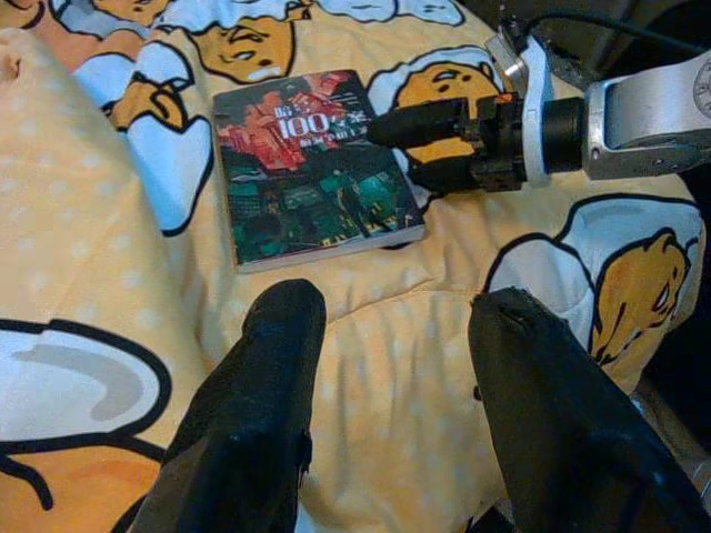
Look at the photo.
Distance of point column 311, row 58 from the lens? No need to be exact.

The depth at point column 311, row 58 is 46 cm.

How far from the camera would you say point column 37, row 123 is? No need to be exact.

The depth at point column 37, row 123 is 30 cm.

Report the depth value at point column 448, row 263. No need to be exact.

The distance between the lens and point column 448, row 263 is 34 cm.

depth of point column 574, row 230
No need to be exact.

Point column 574, row 230 is at a depth of 37 cm.

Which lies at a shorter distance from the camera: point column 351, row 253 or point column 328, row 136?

Of point column 351, row 253 and point column 328, row 136, the shallower in depth is point column 351, row 253.

